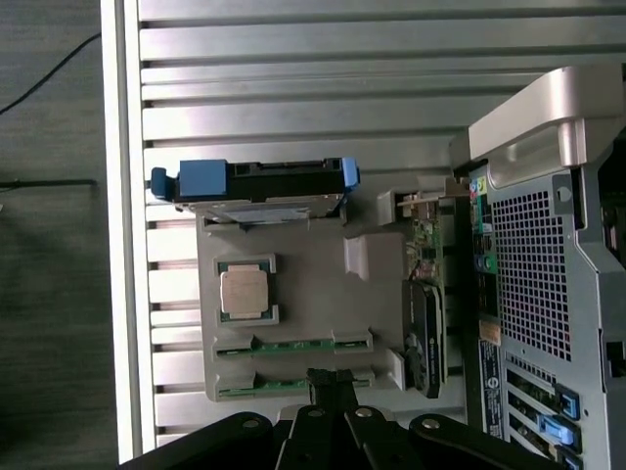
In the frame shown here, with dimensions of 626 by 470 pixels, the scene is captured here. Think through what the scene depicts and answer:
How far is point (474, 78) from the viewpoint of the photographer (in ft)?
1.283

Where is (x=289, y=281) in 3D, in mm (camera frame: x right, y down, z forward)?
(-22, 40, 370)

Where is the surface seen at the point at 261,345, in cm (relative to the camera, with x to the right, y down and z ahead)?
(-4.7, 9.9, 36.0)

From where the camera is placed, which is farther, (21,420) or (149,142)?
(21,420)

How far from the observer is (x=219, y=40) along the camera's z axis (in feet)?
1.258

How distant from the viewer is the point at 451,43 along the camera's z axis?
391 mm

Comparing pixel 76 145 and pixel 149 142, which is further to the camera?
pixel 76 145

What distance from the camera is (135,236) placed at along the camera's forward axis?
1.232 ft

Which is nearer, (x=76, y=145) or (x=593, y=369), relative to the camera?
(x=593, y=369)

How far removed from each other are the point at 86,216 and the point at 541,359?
1302 millimetres

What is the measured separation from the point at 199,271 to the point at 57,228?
1.101 metres

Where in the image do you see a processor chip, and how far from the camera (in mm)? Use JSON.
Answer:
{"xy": [245, 291], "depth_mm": 354}

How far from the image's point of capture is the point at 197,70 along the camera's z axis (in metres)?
0.382

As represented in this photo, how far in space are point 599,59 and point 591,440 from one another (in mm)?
375

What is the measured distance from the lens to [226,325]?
356 millimetres

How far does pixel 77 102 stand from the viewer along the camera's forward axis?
123.5cm

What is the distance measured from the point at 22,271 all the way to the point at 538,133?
4.733 feet

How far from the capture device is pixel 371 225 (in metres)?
0.374
